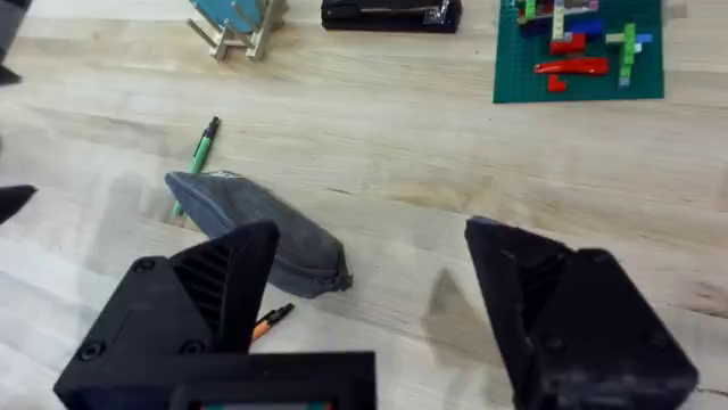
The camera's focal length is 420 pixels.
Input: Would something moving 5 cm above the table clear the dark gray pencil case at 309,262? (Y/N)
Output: N
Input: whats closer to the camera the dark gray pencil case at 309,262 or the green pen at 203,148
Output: the dark gray pencil case
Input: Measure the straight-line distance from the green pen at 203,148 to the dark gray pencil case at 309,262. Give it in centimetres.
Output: 25.9 cm
